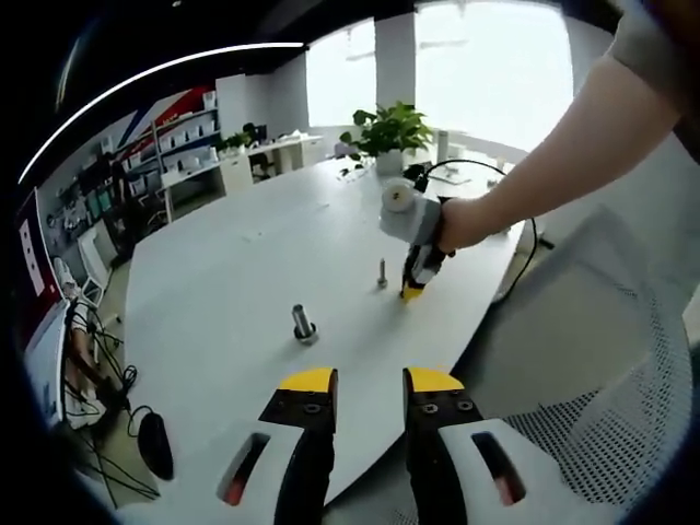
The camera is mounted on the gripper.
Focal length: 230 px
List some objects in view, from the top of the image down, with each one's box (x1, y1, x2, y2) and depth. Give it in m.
green potted plant: [339, 101, 432, 175], 0.872 m
green potted plant: [215, 132, 252, 152], 2.678 m
white desk: [162, 136, 323, 223], 2.492 m
white desk: [126, 161, 522, 501], 0.443 m
silver metal bolt: [292, 304, 318, 345], 0.311 m

